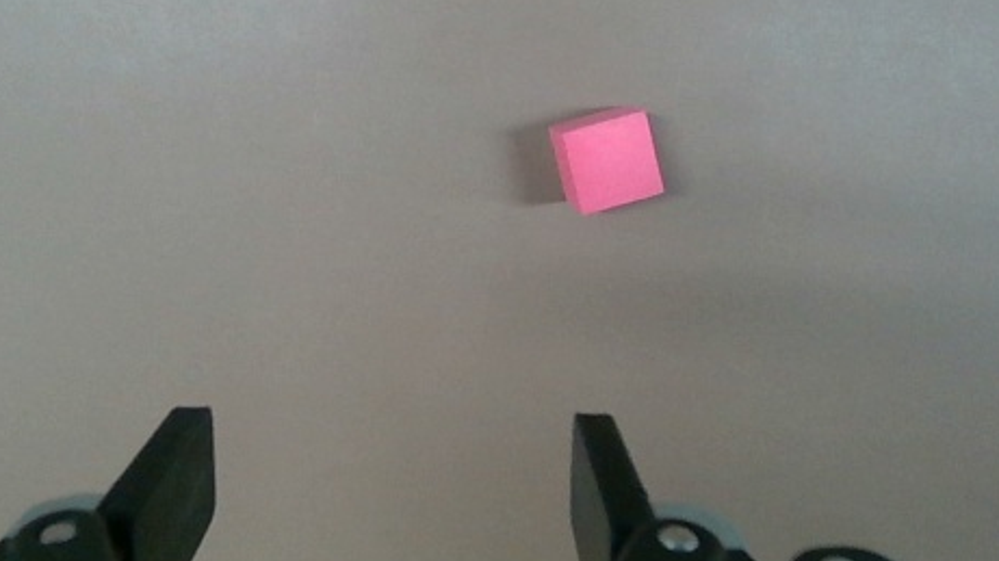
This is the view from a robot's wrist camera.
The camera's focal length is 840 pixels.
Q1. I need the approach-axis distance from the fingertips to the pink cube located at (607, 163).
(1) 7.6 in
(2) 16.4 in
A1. 2

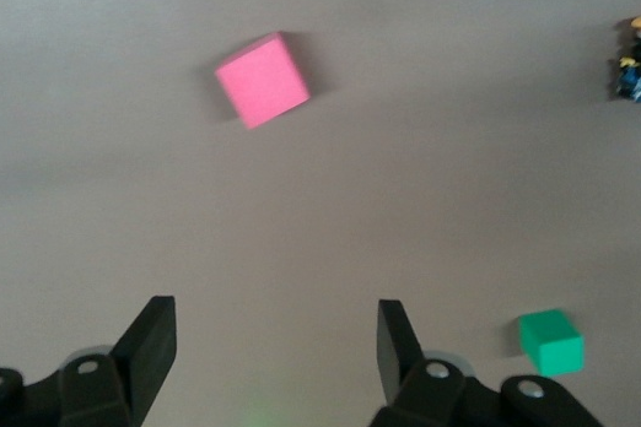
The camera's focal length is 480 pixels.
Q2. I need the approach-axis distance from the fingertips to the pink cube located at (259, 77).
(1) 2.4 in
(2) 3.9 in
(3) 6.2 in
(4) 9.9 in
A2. 4

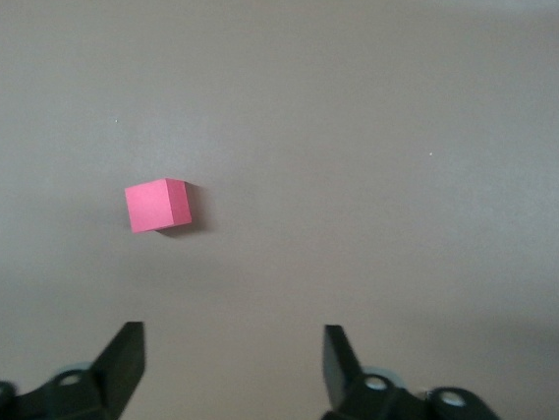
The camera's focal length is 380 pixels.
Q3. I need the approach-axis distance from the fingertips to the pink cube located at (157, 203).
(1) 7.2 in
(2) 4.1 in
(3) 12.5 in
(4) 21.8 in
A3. 3

